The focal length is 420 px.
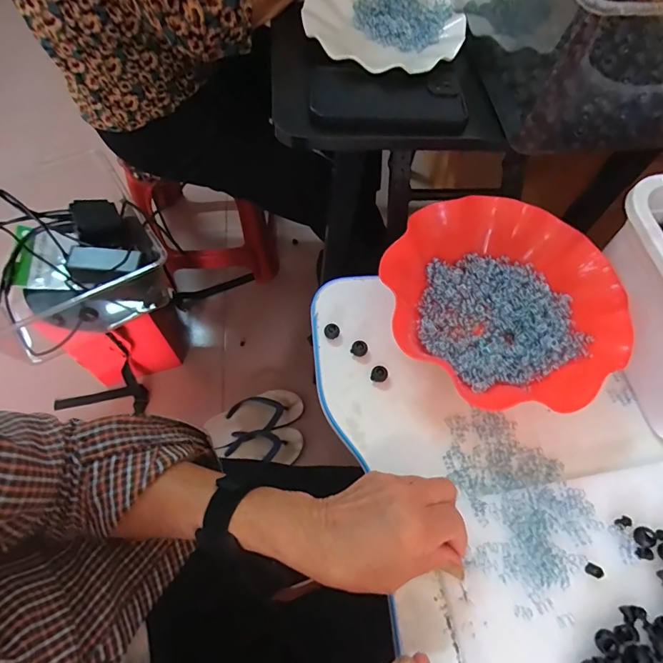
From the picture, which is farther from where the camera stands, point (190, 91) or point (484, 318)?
point (190, 91)

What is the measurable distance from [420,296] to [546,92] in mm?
226

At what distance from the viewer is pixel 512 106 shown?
42.3 cm

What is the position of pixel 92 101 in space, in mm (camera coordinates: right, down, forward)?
(-392, -378, 686)

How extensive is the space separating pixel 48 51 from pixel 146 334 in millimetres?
567

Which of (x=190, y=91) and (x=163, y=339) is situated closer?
(x=190, y=91)

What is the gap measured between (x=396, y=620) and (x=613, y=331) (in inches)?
12.36

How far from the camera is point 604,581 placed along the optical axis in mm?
330

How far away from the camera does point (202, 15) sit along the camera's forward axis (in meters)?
0.446

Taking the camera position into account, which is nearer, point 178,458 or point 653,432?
point 178,458

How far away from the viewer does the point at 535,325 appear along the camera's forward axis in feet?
1.380

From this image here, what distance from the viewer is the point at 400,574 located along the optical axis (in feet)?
0.928

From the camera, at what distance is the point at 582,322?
414 millimetres

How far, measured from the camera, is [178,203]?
131.8cm

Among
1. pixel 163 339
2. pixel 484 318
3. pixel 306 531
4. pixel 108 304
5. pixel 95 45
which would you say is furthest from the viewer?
pixel 163 339

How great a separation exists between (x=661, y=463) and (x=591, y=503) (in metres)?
0.088

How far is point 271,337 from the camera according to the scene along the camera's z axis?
1156mm

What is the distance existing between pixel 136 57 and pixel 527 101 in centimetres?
57.2

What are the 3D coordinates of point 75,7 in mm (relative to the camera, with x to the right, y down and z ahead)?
(-350, -443, 572)

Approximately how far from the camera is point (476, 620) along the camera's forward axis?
1.043 ft

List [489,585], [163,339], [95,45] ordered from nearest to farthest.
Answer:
[489,585] → [95,45] → [163,339]

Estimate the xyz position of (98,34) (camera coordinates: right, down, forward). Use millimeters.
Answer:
(-337, -429, 605)

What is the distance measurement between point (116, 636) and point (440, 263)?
0.439 metres
